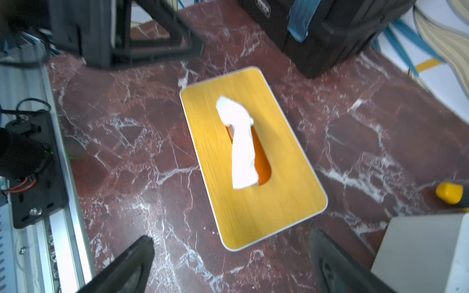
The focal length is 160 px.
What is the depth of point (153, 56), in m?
0.13
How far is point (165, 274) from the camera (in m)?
0.24
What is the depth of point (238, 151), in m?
0.15
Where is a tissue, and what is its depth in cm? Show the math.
Location: (235, 117)
Endpoints: (231, 100), (249, 185)
Span in the image = sqrt((249 - 231)**2 + (185 - 100)**2) = 87 px
True span ~ 8.4 cm
Depth = focal length * true span / span in the image = 160 * 8.4 / 87 = 15.4 cm
